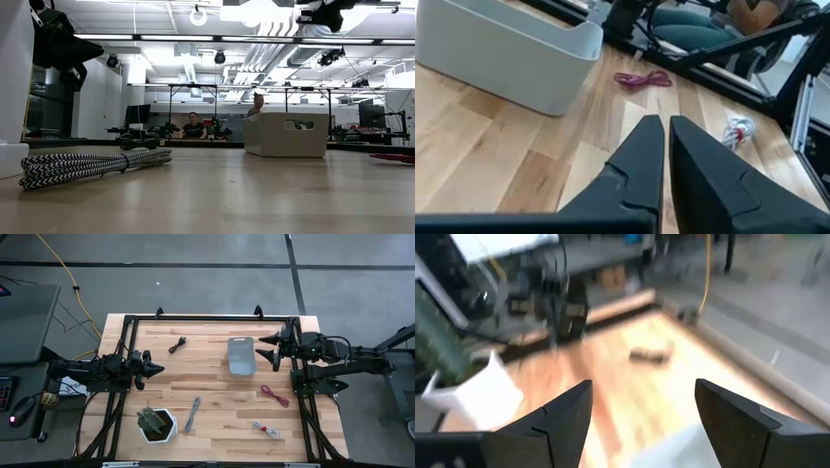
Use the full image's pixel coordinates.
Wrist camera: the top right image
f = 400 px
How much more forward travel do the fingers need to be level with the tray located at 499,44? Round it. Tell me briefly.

That'd be 0.30 metres.

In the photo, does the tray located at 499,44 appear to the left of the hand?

Yes.

